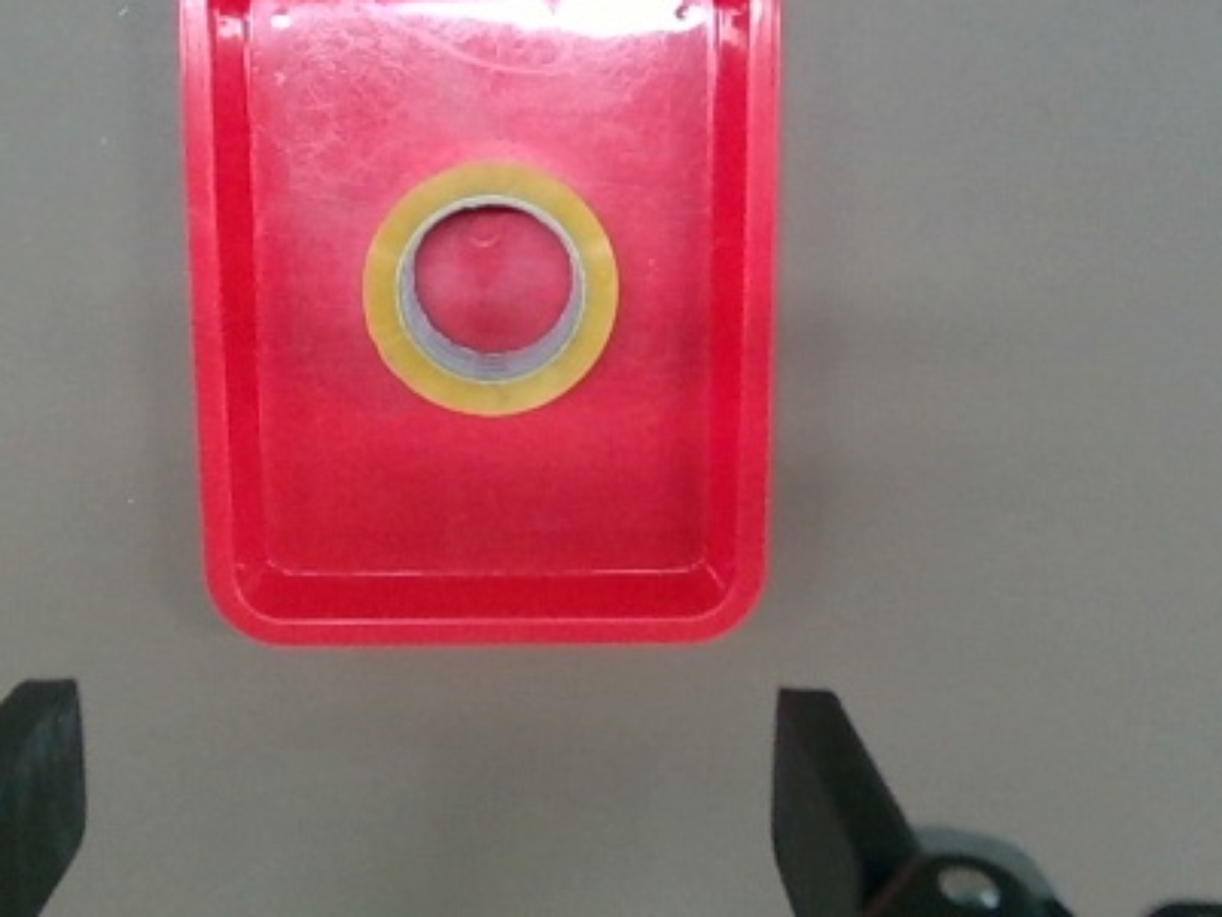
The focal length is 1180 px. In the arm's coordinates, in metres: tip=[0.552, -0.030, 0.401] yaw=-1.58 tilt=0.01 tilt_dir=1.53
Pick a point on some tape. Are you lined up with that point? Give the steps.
Tape: at (473, 382)
Going straight down, the gripper lands at: (496, 315)
Gap right in the image ≈ -0.010 m
Gap up in the image ≈ -0.023 m
Image right, in the arm's axes = (cos(yaw), sin(yaw)) = (cos(-1.58), sin(-1.58)) = (-0.009, -1.000)
Image up, in the arm's axes = (-sin(yaw), cos(yaw)) = (1.000, -0.009)
Move = gap right × image right + gap up × image up = -0.010 × (-0.009, -1.000) + (-0.023) × (1.000, -0.009) = (-0.023, 0.010) m
New position = tip + move = (0.552, -0.030) + (-0.023, 0.010) = (0.529, -0.020) m
Length of the move = √((-0.023)² + 0.010²) = 0.025 m
Lined up (within 0.02 m)? 0.025 ≥ 0.02, so no
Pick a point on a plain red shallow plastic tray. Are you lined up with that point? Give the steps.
Plain red shallow plastic tray: at (483, 144)
Going straight down, the gripper lands at: (496, 315)
Gap right in the image ≈ -0.005 m
Gap up in the image ≈ 0.081 m
Image right, in the arm's axes = (cos(yaw), sin(yaw)) = (cos(-1.58), sin(-1.58)) = (-0.009, -1.000)
Image up, in the arm's axes = (-sin(yaw), cos(yaw)) = (1.000, -0.009)
Move = gap right × image right + gap up × image up = -0.005 × (-0.009, -1.000) + 0.081 × (1.000, -0.009) = (0.081, 0.004) m
New position = tip + move = (0.552, -0.030) + (0.081, 0.004) = (0.633, -0.026) m
Length of the move = √(0.081² + 0.004²) = 0.081 m
Lined up (within 0.02 m)? 0.081 ≥ 0.02, so no
